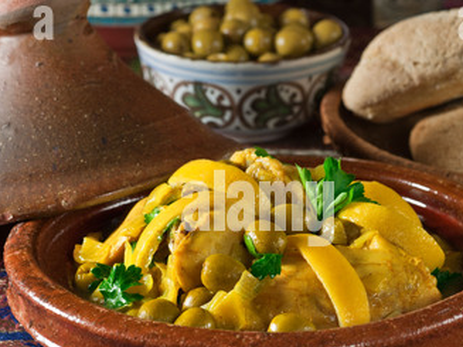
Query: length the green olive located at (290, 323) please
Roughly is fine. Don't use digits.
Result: Twenty-two millimetres.
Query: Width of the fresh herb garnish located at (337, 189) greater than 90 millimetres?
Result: No.
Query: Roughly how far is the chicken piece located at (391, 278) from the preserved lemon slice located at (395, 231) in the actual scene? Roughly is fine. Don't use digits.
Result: Thirty-five millimetres.
